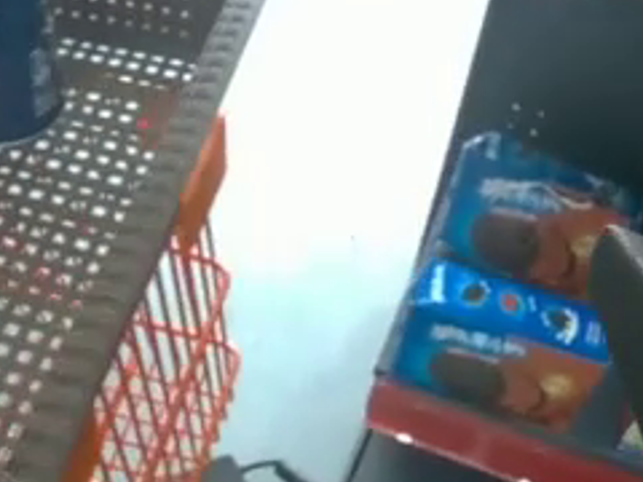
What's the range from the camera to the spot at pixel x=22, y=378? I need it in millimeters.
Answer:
around 329 millimeters
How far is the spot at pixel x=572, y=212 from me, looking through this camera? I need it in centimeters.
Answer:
around 71.1 centimeters
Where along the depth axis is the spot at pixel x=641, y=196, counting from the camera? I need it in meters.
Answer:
around 0.733 meters
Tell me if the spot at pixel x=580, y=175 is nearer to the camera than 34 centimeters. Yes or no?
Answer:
no
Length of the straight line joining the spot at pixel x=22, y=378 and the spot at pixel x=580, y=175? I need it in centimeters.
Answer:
around 51.7 centimeters
